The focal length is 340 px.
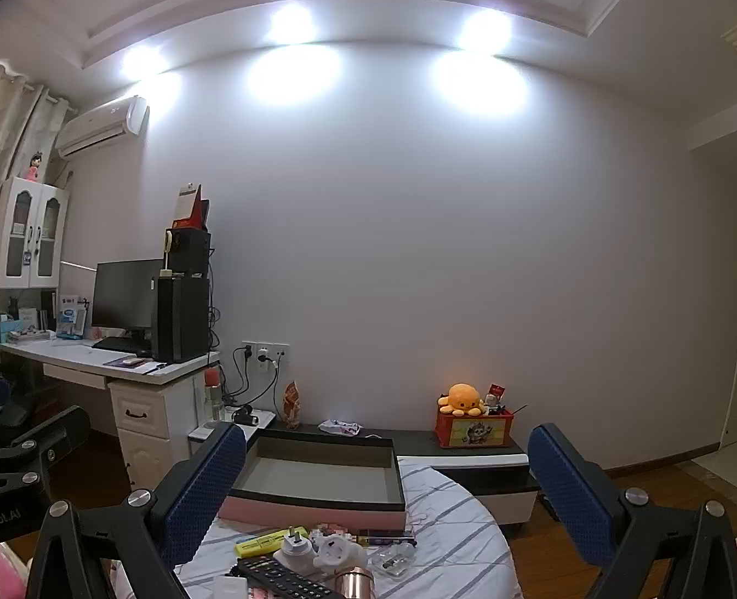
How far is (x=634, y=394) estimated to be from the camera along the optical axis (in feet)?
5.026

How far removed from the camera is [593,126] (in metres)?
1.552

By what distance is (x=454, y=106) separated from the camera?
1.571 metres

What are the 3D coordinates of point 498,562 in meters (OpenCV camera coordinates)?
(0.167, 0.339, 0.316)

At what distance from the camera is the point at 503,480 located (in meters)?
1.183

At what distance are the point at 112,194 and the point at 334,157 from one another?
1454 mm

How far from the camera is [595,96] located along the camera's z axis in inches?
61.10

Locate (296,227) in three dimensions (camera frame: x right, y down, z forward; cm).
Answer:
(-34.5, -34.7, 158.0)

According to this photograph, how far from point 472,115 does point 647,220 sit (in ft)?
4.174

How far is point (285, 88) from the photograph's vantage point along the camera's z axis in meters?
1.593

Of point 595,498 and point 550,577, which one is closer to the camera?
point 595,498

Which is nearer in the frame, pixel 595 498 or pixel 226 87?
pixel 595 498

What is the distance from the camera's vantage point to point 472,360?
61.46 inches

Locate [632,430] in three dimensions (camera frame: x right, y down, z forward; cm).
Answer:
(166.2, 78.7, 153.0)

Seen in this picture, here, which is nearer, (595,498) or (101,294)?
(595,498)

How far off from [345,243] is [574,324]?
49.33 inches

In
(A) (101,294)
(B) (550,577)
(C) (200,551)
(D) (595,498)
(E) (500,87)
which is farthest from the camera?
(E) (500,87)

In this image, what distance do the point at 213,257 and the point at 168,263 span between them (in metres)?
0.310

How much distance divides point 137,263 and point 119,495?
1202mm

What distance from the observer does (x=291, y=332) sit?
1579 mm

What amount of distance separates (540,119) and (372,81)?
0.958m

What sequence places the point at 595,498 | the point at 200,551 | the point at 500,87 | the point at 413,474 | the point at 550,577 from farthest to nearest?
the point at 500,87 > the point at 550,577 > the point at 413,474 > the point at 200,551 > the point at 595,498

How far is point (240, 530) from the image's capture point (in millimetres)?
368
